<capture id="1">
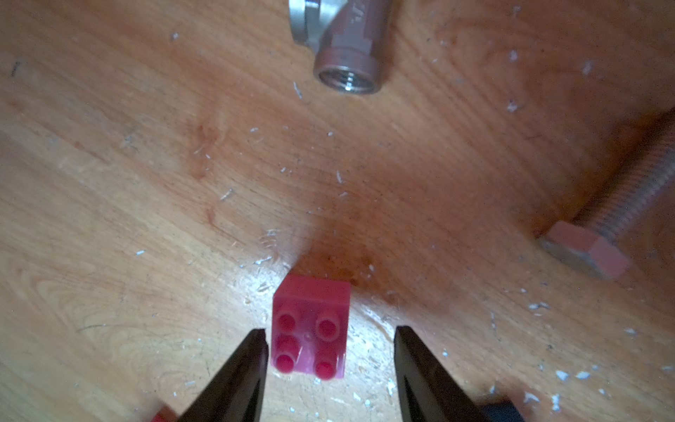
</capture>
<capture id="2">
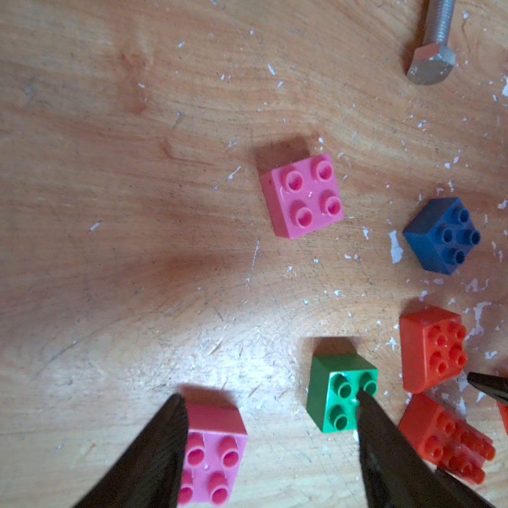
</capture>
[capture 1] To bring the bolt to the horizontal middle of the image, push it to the left.
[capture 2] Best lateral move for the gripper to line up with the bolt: right.
